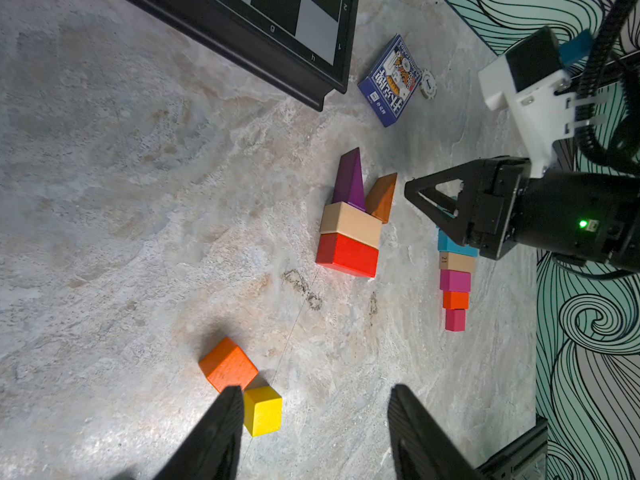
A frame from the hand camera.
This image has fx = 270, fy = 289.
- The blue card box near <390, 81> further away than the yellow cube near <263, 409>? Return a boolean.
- true
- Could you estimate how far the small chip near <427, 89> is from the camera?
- around 394 mm
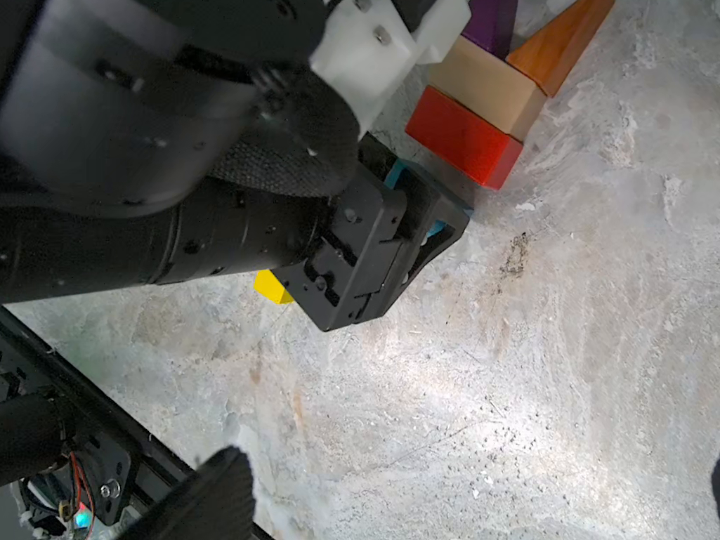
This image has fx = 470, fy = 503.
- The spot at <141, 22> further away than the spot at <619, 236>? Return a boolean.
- false
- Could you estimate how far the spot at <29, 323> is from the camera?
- around 510 mm
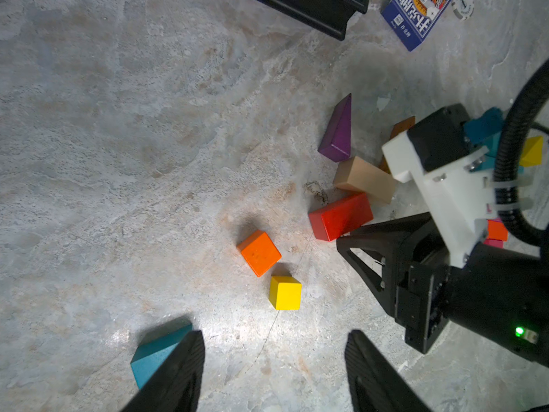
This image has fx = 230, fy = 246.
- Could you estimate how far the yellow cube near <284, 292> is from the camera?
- around 222 mm
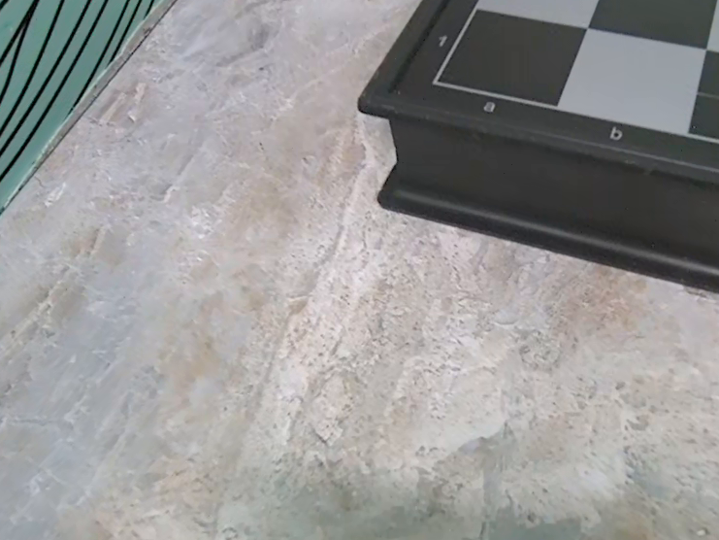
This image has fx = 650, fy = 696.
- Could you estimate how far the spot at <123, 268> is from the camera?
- around 248 mm
